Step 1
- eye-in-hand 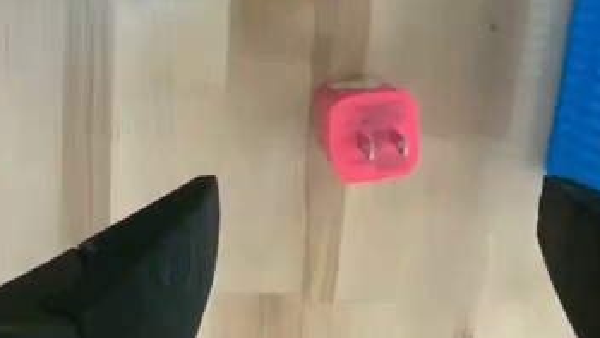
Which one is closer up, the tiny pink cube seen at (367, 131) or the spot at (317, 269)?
The tiny pink cube seen at (367, 131)
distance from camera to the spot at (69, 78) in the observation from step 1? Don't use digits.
Twenty-three centimetres
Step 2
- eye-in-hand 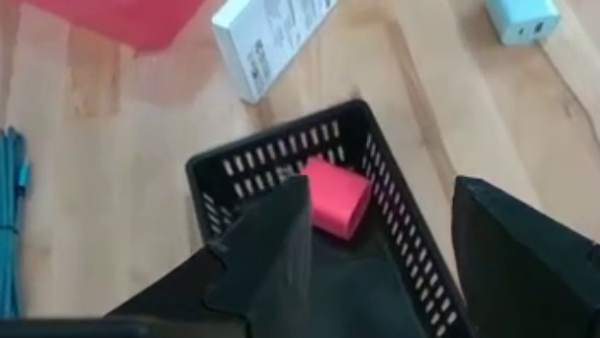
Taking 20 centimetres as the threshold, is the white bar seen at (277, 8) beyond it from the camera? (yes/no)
Yes
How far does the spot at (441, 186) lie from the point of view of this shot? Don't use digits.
Thirty-six centimetres
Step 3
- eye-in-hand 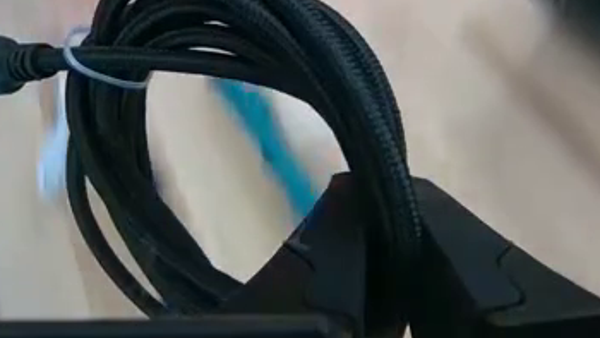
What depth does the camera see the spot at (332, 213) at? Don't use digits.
Nine centimetres
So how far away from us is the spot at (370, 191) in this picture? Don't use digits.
Nine centimetres
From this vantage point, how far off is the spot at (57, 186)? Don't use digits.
Thirty-seven centimetres
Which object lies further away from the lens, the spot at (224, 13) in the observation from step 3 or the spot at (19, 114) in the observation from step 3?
The spot at (19, 114) in the observation from step 3
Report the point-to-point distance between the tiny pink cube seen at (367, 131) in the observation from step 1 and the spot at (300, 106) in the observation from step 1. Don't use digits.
Five centimetres
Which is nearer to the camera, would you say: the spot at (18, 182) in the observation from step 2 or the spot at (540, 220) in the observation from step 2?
The spot at (540, 220) in the observation from step 2
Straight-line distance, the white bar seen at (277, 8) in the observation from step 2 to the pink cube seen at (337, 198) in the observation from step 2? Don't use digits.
Fourteen centimetres
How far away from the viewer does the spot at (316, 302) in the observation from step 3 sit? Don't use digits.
Six centimetres
